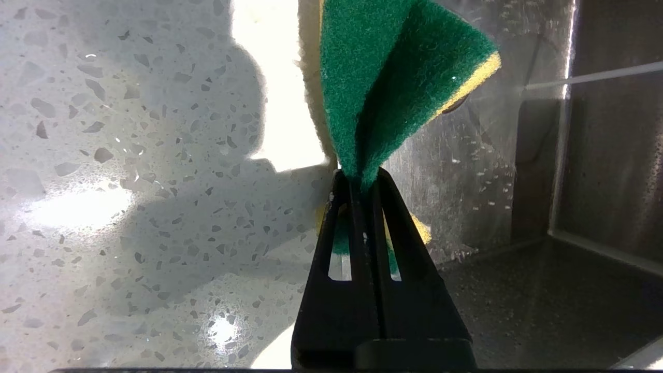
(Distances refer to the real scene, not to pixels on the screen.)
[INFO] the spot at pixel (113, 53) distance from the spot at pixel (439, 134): 39.0 cm
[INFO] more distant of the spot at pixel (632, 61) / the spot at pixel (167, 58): the spot at pixel (632, 61)
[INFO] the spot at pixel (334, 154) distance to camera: 12.7 cm
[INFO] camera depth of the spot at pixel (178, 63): 9.7 cm
